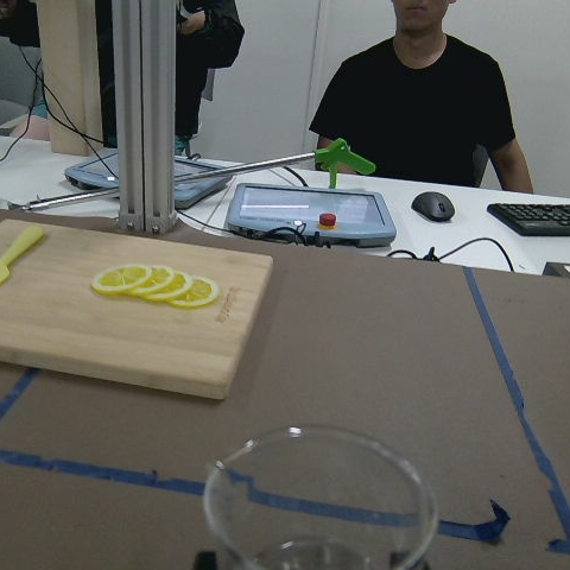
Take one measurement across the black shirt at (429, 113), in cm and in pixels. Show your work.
Physical span ~ 43.8 cm
Edge pixels: (350, 58), (474, 145)
Span in the image = sqrt((474 - 350)**2 + (145 - 58)**2) = 151 px
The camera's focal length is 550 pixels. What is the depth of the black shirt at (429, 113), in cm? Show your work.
Distance = focal length * physical span / span in the image = 550 * 43.8 / 151 = 159.5 cm
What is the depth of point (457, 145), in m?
1.568
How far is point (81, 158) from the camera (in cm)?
131.6
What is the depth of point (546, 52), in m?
2.287
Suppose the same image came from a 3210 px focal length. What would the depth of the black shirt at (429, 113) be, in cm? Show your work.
Distance = focal length * physical span / span in the image = 3210 * 43.8 / 151 = 931.1 cm
